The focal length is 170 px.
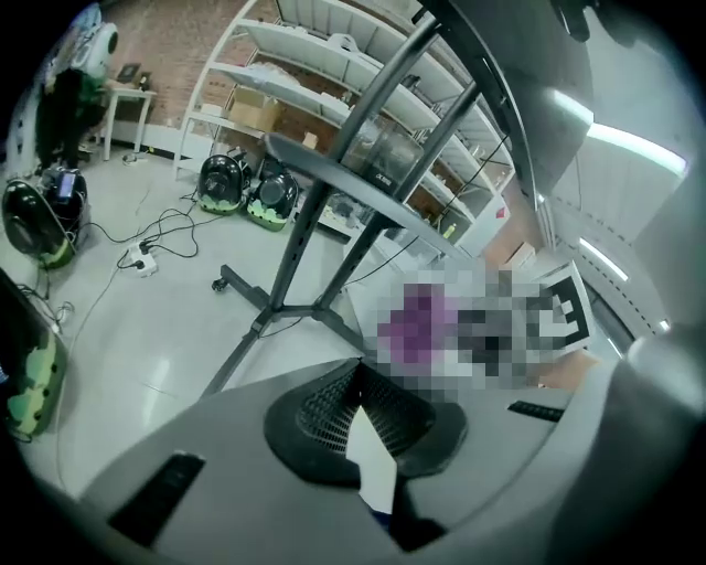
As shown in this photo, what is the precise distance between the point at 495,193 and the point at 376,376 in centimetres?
234.2

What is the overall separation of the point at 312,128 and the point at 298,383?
214.3 centimetres

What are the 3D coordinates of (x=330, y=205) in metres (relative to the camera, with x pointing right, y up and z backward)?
(-0.268, 0.753, -1.648)

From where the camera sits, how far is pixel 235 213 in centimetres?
105.6

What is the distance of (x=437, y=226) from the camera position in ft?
7.190

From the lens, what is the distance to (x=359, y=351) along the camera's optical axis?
0.773m

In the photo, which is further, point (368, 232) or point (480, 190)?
point (480, 190)

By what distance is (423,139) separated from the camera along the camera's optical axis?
59.64 inches

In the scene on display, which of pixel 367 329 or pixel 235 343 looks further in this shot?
pixel 367 329

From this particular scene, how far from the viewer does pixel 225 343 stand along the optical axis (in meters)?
0.466

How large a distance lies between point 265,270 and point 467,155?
195.5cm

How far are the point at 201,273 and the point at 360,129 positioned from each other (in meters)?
0.819

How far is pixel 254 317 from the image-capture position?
61.0 centimetres

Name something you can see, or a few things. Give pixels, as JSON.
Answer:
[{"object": "floor", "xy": [131, 332]}]

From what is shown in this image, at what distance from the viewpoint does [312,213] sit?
1.200ft

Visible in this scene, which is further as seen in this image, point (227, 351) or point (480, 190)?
point (480, 190)

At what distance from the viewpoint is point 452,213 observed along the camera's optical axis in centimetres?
200.8

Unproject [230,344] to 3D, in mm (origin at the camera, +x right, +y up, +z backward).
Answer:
(-436, -232, -473)
